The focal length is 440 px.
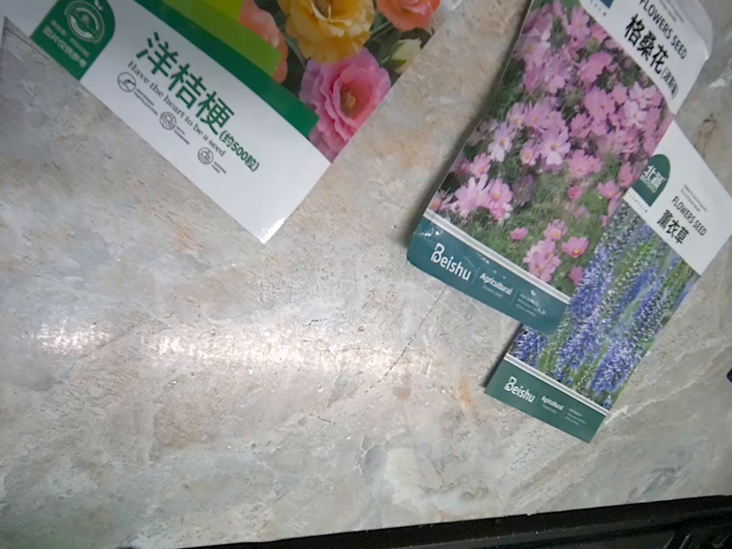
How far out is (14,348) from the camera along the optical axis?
0.560 ft

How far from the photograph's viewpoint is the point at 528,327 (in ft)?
0.846

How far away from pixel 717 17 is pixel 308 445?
0.988ft

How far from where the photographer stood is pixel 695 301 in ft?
1.015

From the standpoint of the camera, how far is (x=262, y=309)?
202 mm

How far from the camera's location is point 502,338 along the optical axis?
0.259 meters

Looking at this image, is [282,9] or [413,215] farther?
[413,215]

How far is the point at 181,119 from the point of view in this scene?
0.170 meters

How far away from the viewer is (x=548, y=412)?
0.286 meters

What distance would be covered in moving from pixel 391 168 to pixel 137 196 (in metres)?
0.106

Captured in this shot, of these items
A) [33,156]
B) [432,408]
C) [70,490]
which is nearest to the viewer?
[33,156]

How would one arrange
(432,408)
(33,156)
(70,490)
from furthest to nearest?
1. (432,408)
2. (70,490)
3. (33,156)

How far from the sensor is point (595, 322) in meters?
0.279

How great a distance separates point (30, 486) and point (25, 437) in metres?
0.025

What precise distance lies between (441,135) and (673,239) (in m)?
0.177

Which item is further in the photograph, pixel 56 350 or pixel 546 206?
pixel 546 206

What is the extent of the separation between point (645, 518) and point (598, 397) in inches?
6.53

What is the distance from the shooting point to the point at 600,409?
0.303 metres

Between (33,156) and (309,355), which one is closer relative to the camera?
(33,156)

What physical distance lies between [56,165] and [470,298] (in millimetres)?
194

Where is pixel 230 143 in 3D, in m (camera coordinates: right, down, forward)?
(-0.053, -0.047, 0.177)

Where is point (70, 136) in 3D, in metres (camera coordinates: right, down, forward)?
(-0.105, -0.045, 0.159)

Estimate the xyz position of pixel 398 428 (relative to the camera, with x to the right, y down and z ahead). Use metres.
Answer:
(0.019, 0.086, 0.251)
